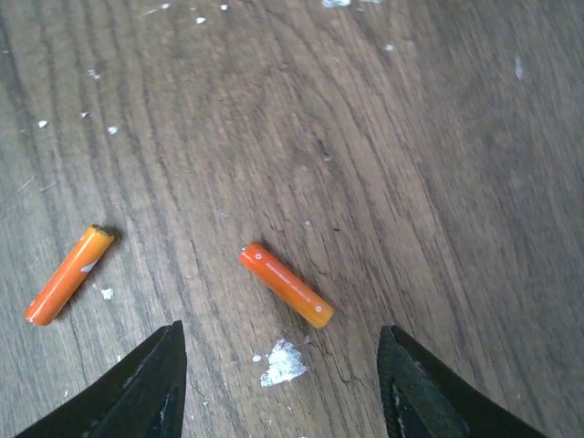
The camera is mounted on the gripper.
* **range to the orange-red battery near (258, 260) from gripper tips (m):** 0.05
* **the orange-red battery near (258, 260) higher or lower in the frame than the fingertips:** higher
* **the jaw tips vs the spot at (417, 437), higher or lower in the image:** higher
